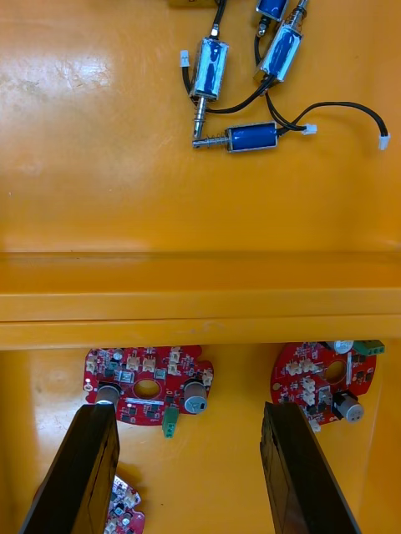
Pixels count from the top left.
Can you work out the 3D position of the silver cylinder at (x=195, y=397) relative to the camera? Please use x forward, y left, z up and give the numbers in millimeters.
225, -2, -95
